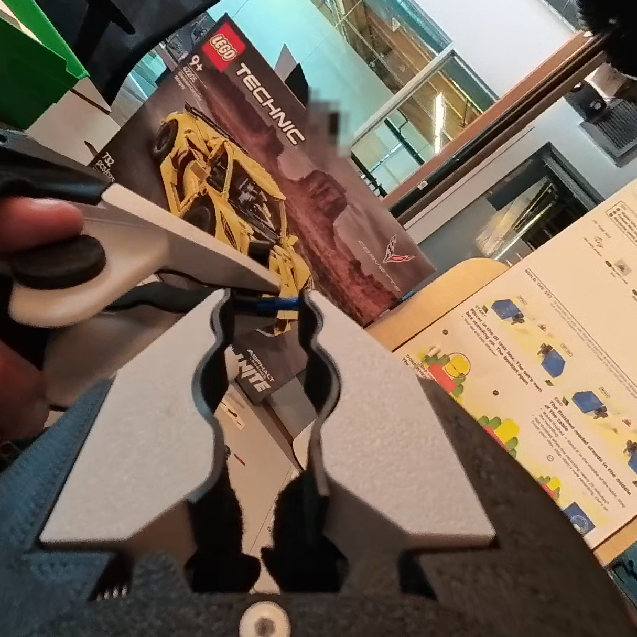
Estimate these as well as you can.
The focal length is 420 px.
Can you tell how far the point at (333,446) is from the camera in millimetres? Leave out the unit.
78
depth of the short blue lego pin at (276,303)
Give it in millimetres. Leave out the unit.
147
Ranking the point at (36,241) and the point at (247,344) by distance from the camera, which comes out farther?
point at (247,344)
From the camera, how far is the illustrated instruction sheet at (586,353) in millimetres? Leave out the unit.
519
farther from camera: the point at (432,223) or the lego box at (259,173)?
point at (432,223)
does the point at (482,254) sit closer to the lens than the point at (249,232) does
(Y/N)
N.
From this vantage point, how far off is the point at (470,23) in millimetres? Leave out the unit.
3686
